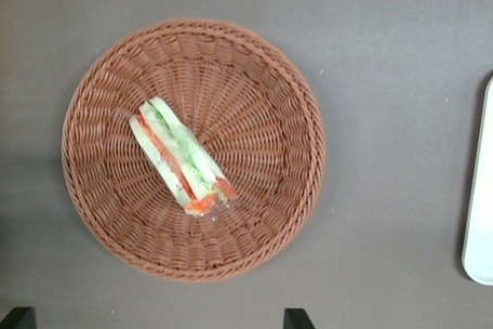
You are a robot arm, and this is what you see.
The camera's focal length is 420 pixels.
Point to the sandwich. (183, 157)
